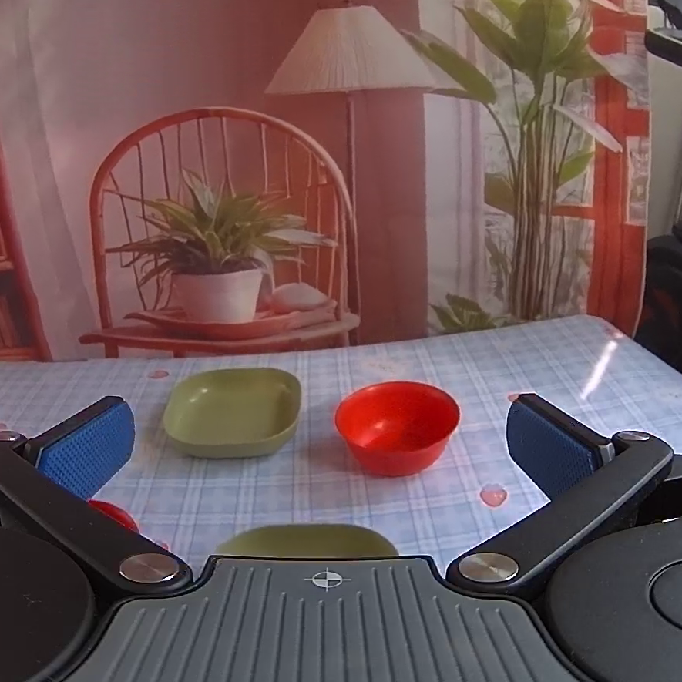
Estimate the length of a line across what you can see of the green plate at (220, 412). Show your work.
Physical size ≈ 14.9 cm
Edge pixels: (164, 413), (298, 413)
Size in pixels = 298 - 164 = 134 px
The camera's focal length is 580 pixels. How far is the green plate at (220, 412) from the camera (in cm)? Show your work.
Distance = focal length × physical size / size in pixels = 580 × 14.9 / 134 = 64.5 cm
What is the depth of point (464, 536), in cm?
43.4
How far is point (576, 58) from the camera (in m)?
0.794
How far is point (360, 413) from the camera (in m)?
0.567
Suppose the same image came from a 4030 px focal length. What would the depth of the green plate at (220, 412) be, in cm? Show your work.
Distance = focal length × physical size / size in pixels = 4030 × 14.9 / 134 = 448.1 cm
